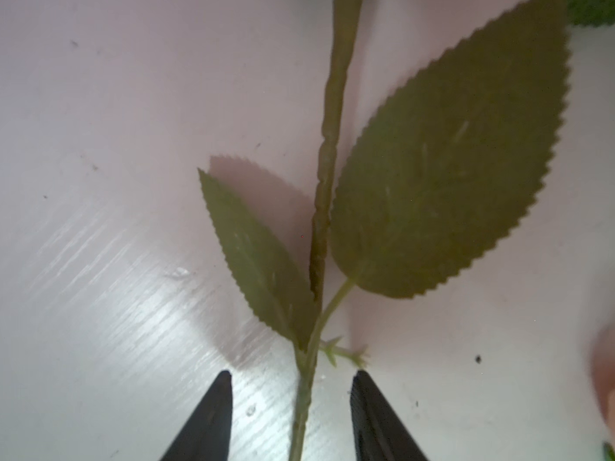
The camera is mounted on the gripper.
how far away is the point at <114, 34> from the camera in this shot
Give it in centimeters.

Measured from the camera, the point at <114, 34> is 8 centimeters away.

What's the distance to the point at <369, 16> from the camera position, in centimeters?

The point at <369, 16> appears at a camera distance of 8 centimeters.

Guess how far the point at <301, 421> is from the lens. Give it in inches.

The distance between the lens and the point at <301, 421> is 4 inches.

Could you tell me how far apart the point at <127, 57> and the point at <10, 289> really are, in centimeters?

The vector from the point at <127, 57> to the point at <10, 289> has a length of 8 centimeters.

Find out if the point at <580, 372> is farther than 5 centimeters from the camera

Yes

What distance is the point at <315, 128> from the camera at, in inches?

The depth of the point at <315, 128> is 3 inches.

